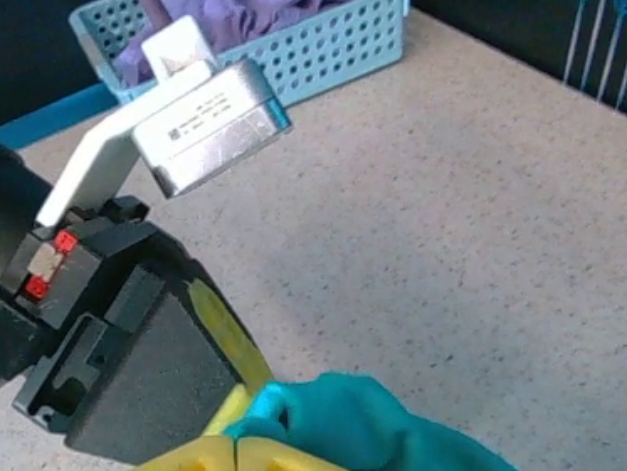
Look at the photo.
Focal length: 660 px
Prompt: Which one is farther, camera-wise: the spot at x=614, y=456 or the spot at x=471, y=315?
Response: spot at x=471, y=315

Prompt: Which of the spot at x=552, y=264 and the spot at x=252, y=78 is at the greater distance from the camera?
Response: spot at x=552, y=264

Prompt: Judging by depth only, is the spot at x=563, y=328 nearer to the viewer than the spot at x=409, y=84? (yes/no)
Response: yes

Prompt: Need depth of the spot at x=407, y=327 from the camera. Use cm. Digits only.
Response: 44.3

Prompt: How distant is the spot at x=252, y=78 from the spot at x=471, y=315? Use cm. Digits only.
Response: 30.1

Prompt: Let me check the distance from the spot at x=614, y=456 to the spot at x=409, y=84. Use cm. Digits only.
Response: 37.7

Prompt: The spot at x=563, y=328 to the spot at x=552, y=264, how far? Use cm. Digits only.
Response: 5.3

